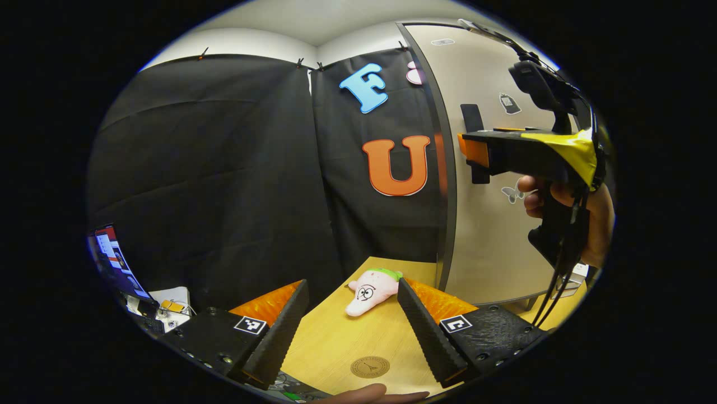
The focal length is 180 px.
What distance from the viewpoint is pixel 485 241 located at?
9.31 inches

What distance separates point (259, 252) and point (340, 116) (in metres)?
0.85

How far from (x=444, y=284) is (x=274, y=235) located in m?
0.72

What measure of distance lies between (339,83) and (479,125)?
0.91 m

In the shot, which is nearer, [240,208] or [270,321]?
[270,321]

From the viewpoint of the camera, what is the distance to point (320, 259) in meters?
0.91

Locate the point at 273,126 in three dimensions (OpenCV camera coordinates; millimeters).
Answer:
(-387, -403, 684)

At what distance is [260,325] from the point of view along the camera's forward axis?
60 millimetres

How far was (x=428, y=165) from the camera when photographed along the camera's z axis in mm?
690

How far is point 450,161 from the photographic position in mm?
236

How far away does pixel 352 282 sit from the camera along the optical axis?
613 mm

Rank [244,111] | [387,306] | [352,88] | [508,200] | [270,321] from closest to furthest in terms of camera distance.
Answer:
[270,321] < [508,200] < [387,306] < [244,111] < [352,88]

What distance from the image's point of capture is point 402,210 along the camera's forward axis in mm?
768

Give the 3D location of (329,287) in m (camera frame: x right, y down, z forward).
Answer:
(-0.172, 0.569, 0.967)

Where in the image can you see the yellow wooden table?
(336, 343)

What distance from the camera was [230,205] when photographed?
61.3 cm

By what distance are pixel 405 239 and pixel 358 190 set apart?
1.114 feet

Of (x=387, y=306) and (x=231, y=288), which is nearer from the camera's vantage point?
(x=387, y=306)
